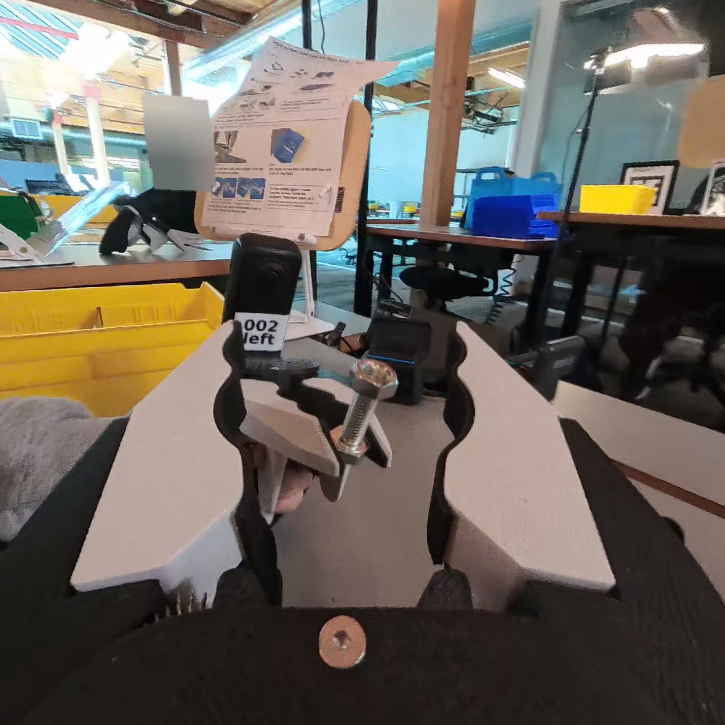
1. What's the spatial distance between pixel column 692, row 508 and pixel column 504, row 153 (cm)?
~459.3 centimetres
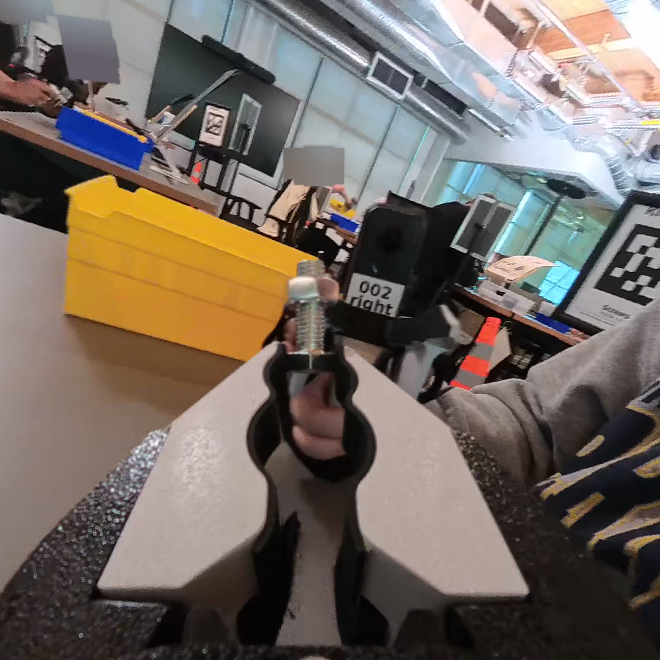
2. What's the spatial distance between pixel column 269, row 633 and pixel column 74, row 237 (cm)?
~32.3 centimetres
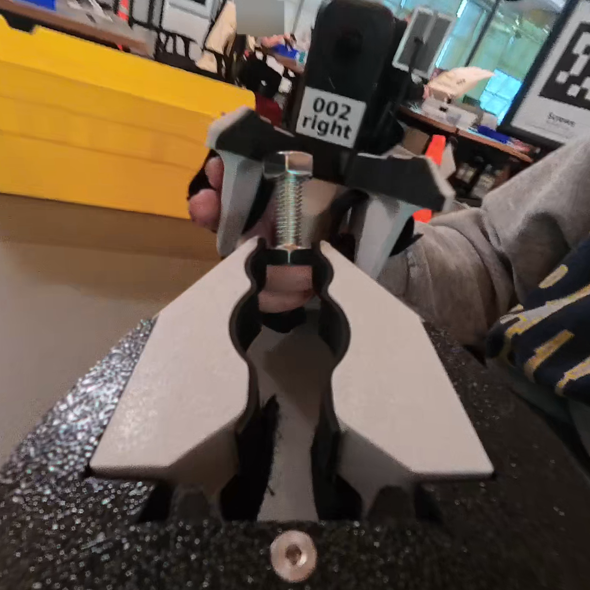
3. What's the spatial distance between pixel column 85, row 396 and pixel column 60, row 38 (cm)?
~48.2 centimetres
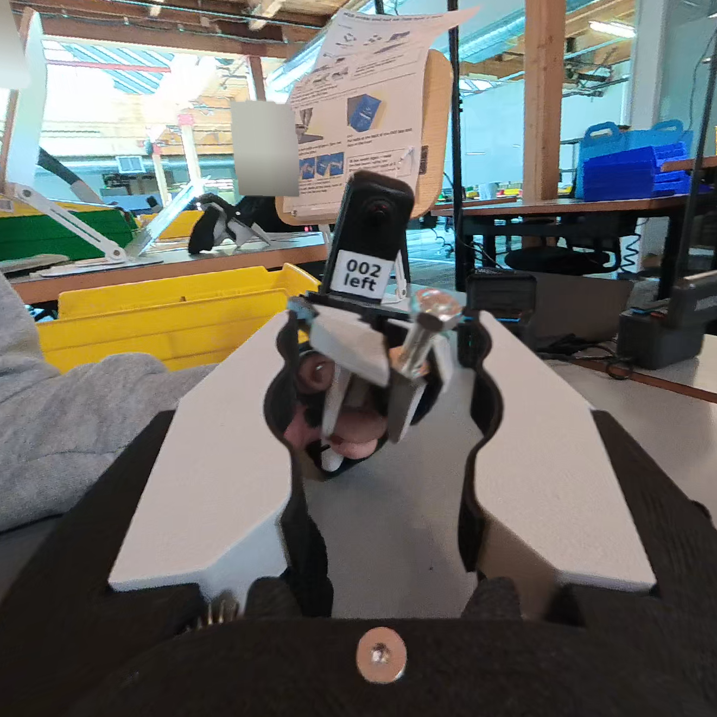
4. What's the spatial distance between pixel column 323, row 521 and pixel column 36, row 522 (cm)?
~18.7 centimetres
